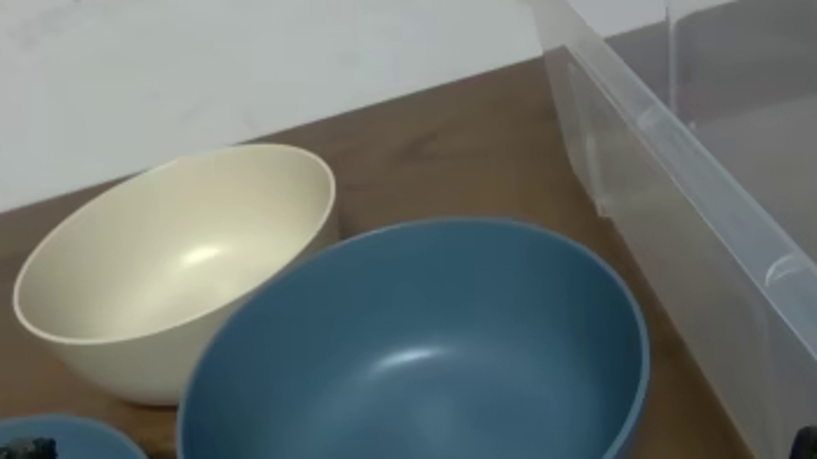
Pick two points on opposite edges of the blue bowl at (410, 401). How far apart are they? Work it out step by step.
Real span: about 16.0 cm
Edge pixels: (178, 419), (641, 419)
Apparent span = 641 - 178 = 463 px
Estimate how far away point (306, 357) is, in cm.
33.3
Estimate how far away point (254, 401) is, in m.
0.310
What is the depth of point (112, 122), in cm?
58.2
